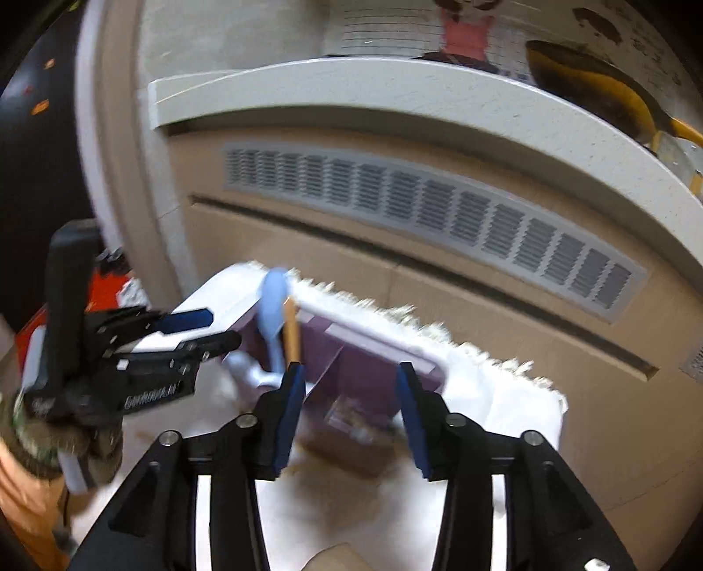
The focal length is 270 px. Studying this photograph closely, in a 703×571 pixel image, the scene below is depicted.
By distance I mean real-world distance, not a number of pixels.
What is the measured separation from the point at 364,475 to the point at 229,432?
0.22 meters

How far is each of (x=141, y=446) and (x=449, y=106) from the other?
1.539ft

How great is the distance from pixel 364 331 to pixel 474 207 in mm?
166

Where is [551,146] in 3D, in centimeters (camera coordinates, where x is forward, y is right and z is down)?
(15.1, 16.5, -12.5)

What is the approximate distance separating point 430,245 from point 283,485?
30.0 cm

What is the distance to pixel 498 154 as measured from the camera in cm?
19.7

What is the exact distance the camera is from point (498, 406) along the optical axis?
0.28m

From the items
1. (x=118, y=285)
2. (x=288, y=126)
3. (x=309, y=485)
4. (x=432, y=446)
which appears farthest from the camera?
(x=118, y=285)

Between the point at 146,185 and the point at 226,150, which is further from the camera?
the point at 146,185

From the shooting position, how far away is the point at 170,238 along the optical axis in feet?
1.65

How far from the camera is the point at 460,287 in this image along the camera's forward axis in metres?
0.32

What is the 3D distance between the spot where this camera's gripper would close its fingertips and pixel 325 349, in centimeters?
12.6

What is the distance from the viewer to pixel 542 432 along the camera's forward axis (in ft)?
0.82

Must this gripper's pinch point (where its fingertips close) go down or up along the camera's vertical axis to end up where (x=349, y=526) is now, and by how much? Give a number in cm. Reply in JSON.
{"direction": "down", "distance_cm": 17.9}

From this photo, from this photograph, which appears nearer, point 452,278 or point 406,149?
point 406,149

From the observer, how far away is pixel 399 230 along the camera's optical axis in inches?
11.82

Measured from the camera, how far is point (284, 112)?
266 mm

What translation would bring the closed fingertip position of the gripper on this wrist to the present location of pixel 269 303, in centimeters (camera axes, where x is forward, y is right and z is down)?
(10.1, -7.2, -3.2)

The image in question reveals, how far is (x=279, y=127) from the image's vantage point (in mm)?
283

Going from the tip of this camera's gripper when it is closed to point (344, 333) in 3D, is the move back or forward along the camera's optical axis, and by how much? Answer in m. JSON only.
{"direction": "forward", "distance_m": 0.111}

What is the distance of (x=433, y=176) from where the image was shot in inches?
9.58

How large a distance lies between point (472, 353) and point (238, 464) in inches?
13.35

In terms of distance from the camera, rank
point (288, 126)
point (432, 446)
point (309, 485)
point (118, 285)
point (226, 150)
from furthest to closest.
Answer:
point (118, 285), point (226, 150), point (288, 126), point (309, 485), point (432, 446)

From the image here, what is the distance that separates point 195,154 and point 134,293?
1016 millimetres

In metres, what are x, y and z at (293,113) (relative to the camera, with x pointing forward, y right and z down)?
(0.263, -0.068, -0.220)

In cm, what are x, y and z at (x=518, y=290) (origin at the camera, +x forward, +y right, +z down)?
(26.7, 19.1, -0.8)

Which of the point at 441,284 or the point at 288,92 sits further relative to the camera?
the point at 441,284
